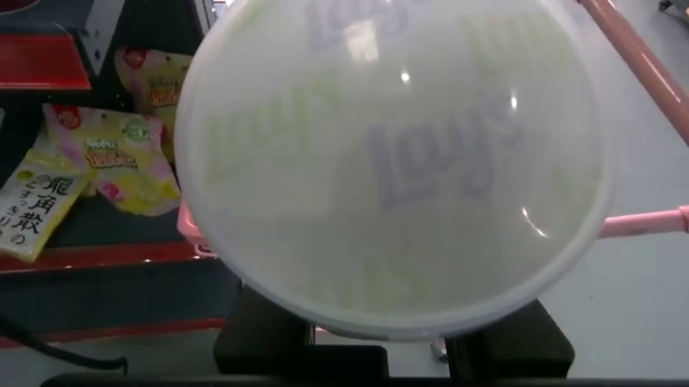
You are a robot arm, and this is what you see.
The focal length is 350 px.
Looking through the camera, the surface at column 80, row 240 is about 24.7 inches away.
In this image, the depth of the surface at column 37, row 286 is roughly 37.2 inches.
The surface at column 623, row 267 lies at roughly 51.5 inches from the camera.
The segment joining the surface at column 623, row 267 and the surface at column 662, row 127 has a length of 39.8 inches.
